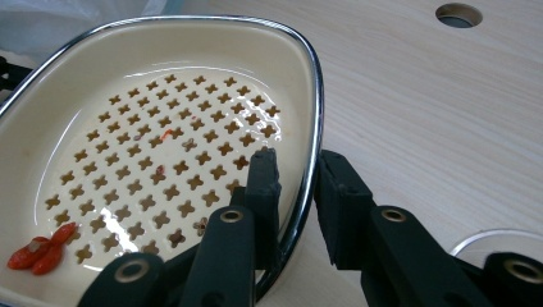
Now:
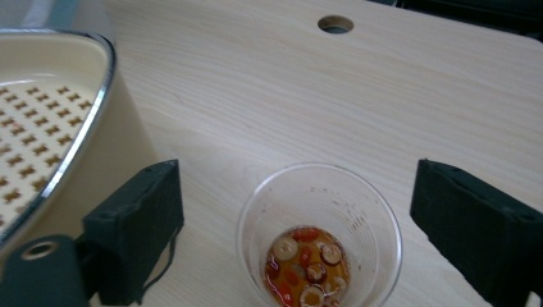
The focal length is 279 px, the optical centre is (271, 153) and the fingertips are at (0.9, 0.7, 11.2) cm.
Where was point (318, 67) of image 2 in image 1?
[438, 69]
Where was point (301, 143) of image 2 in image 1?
[422, 162]
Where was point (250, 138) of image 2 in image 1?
[362, 150]
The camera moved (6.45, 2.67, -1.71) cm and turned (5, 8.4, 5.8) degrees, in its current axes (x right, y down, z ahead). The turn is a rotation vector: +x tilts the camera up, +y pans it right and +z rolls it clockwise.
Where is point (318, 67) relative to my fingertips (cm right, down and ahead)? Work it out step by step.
Same point in image 1: (438, 69)
Lens distortion: small
Corrected for the turn = (438, 69) rotated by (-5, -8.4, -5.8) degrees = (377, 87)
Parallax in x = 377 − 318 = 59 px
Pixels from centre = 377 − 271 = 106 px
Depth = (focal length × move right − pixels from centre × move ahead) ÷ parallax = (279 × 6.45 − 106 × (-1.71)) ÷ 59 = (1799.55 − (-181.26)) ÷ 59 = 1980.81 ÷ 59 = 33.6 cm
Right of the camera = (x − centre x) × depth ÷ focal length = (318 − 271) × 33.6 ÷ 279 = 5.7 cm
Down from the camera = (y − centre y) × depth ÷ focal length = (67 − 153) × 33.6 ÷ 279 = -10.4 cm
Offset = (right, down, depth) − fingertips = (5.7, -10.4, 33.6) − (0.9, 0.7, 11.2) = (4.8, -11.1, 22.4) cm
Would the fingertips close on that exact spot? no
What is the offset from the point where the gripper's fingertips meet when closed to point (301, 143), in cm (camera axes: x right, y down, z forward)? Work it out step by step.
Same point in image 1: (422, 162)
Lens distortion: small
Corrected for the turn = (422, 162) rotated by (-5, -8.4, -5.8) degrees = (375, 173)
Parallax in x = 375 − 301 = 74 px
Pixels from centre = 375 − 271 = 104 px
Depth = (focal length × move right − pixels from centre × move ahead) ÷ parallax = (279 × 6.45 − 104 × (-1.71)) ÷ 74 = (1799.55 − (-177.84)) ÷ 74 = 1977.39 ÷ 74 = 26.7 cm
Right of the camera = (x − centre x) × depth ÷ focal length = (301 − 271) × 26.7 ÷ 279 = 2.9 cm
Down from the camera = (y − centre y) × depth ÷ focal length = (143 − 153) × 26.7 ÷ 279 = -1.0 cm
Offset = (right, down, depth) − fingertips = (2.9, -1.0, 26.7) − (0.9, 0.7, 11.2) = (2.0, -1.7, 15.5) cm
Would the fingertips close on that exact spot? no
